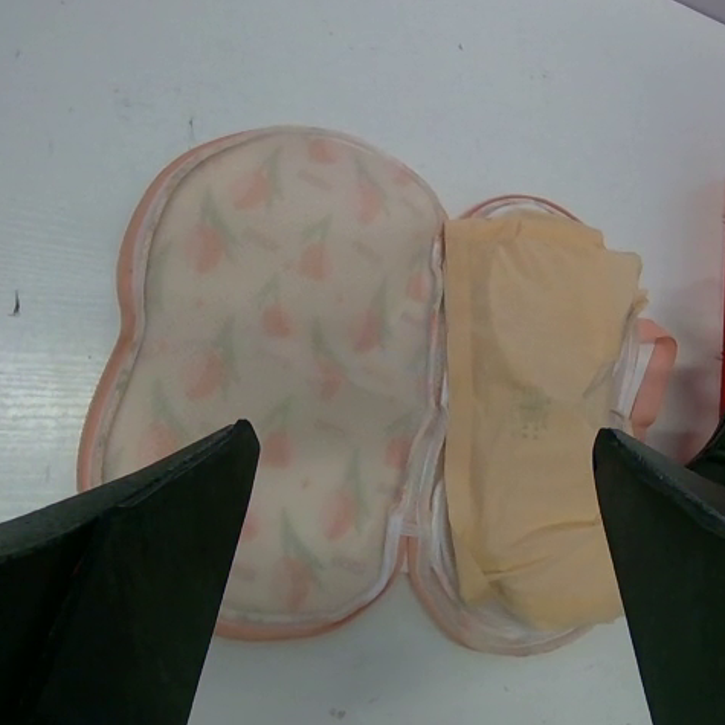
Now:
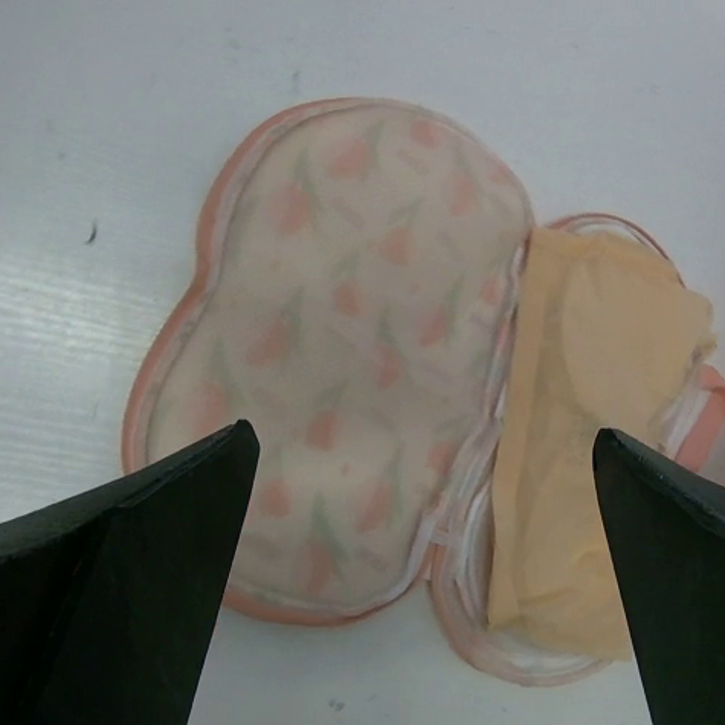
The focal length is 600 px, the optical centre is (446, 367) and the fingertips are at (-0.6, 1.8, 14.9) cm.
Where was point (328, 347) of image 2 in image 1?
[266, 370]
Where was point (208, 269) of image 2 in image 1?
[134, 319]
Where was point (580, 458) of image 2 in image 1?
[523, 431]
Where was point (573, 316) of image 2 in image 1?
[499, 297]
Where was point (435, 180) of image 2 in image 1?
[340, 194]
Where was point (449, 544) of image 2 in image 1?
[420, 534]
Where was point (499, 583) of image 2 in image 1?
[463, 563]
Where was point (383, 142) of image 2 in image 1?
[283, 167]
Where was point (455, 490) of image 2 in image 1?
[416, 482]
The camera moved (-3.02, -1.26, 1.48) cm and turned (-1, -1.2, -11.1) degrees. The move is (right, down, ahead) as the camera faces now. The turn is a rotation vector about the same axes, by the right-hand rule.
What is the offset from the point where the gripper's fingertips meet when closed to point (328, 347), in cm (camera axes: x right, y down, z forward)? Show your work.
In image 1: (266, 370)
Lens distortion: small
Without the rotation = (266, 370) rotated by (1, 1.2, 11.1) degrees = (283, 326)
Shift in x = 283 - 328 = -45 px
Pixels from centre = 283 - 446 = -163 px
Depth = (focal length × move right - pixels from centre × move ahead) / shift = (600 × (-3.02) - (-163) × 1.48) / (-45) = (-1812 - (-241.24)) / (-45) = -1570.76 / (-45) = 34.9 cm
Right of the camera = (x - centre x) × depth / focal length = (328 - 446) × 34.9 / 600 = -6.9 cm
Down from the camera = (y - centre y) × depth / focal length = (347 - 367) × 34.9 / 600 = -1.2 cm
From the fingertips = (right, down, depth) - fingertips = (-6.9, -1.2, 34.9) - (-0.6, 1.8, 14.9) = (-6.3, -3.0, 20.0) cm
Is that point where the fingertips would close? no
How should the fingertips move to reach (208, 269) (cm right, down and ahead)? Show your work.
In image 1: (134, 319)
Lens distortion: small
Without the rotation = (134, 319) rotated by (1, 1.2, 11.1) degrees = (165, 252)
Shift in x = 165 - 208 = -43 px
Pixels from centre = 165 - 446 = -281 px
Depth = (focal length × move right - pixels from centre × move ahead) / shift = (600 × (-3.02) - (-281) × 1.48) / (-43) = (-1812 - (-415.88)) / (-43) = -1396.12 / (-43) = 32.5 cm
Right of the camera = (x - centre x) × depth / focal length = (208 - 446) × 32.5 / 600 = -12.9 cm
Down from the camera = (y - centre y) × depth / focal length = (269 - 367) × 32.5 / 600 = -5.3 cm
From the fingertips = (right, down, depth) - fingertips = (-12.9, -5.3, 32.5) - (-0.6, 1.8, 14.9) = (-12.3, -7.1, 17.6) cm
Is that point where the fingertips would close? no
